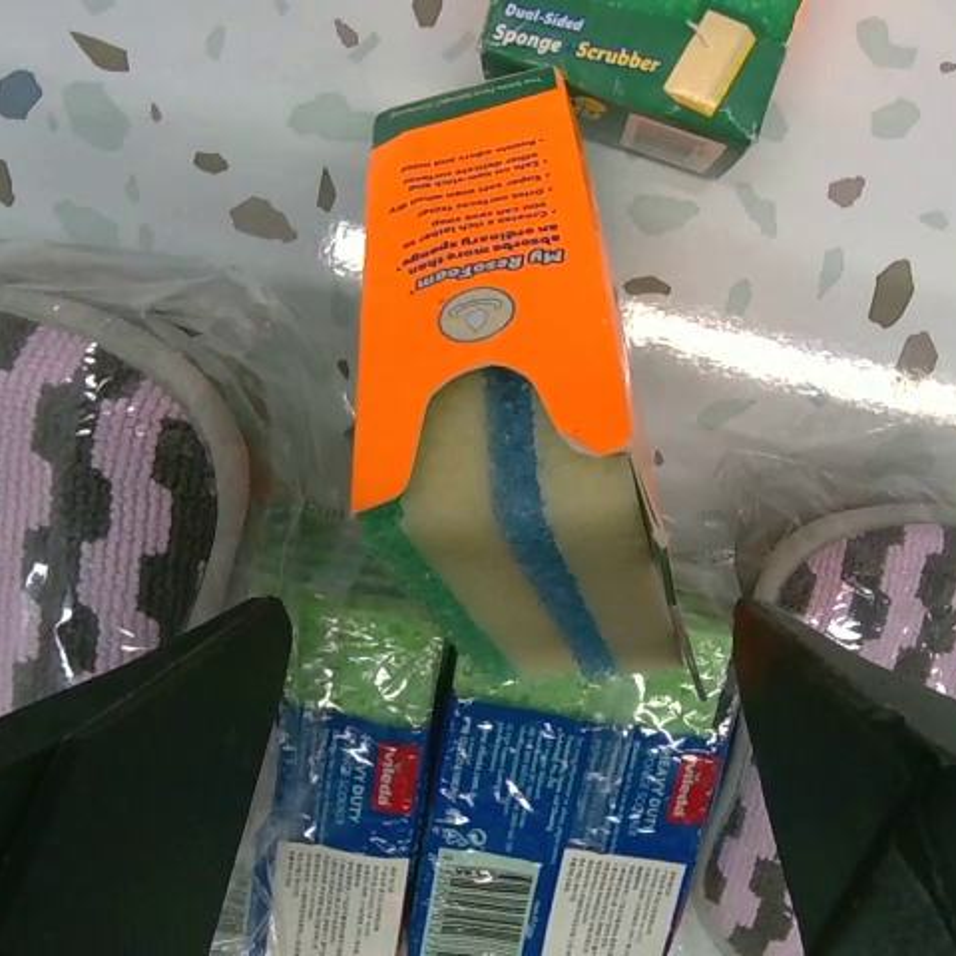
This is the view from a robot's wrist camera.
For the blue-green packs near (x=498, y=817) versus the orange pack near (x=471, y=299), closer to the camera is the orange pack.
